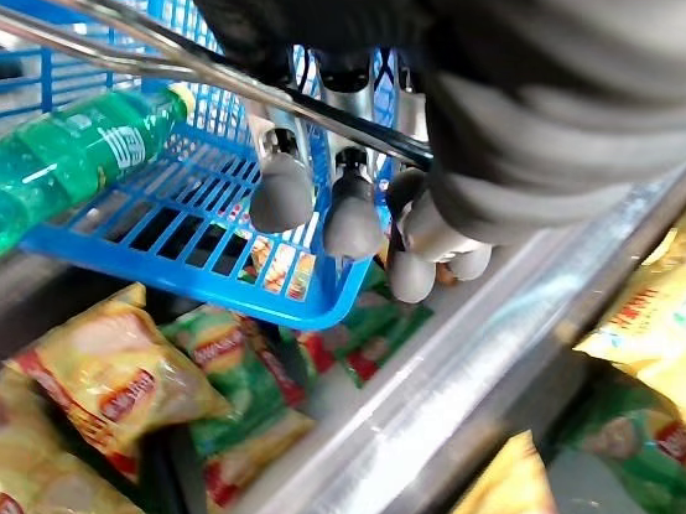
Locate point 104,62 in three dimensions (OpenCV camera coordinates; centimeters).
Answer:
(-5.9, -4.8, 9.9)

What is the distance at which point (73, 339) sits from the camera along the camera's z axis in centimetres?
40.8

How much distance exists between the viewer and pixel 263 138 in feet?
0.388

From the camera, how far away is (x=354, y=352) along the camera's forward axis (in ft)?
2.031

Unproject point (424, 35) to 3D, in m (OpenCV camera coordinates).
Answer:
(0.013, -0.035, 0.061)

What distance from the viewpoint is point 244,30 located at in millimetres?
82

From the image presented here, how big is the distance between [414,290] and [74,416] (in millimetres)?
441

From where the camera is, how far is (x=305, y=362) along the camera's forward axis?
1.829ft

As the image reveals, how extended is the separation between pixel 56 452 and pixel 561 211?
520mm

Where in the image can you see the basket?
(185, 242)

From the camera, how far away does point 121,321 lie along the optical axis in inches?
16.86

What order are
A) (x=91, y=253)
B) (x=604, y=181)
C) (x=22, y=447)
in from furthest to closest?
1. (x=22, y=447)
2. (x=91, y=253)
3. (x=604, y=181)

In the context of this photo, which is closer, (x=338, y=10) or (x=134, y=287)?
(x=338, y=10)

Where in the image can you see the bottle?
(52, 167)

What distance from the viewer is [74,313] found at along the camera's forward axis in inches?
17.12

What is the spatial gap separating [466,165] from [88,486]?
0.497 meters

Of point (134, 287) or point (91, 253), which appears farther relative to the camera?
point (134, 287)

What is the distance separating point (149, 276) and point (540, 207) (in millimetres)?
229

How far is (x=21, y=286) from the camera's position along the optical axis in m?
0.412
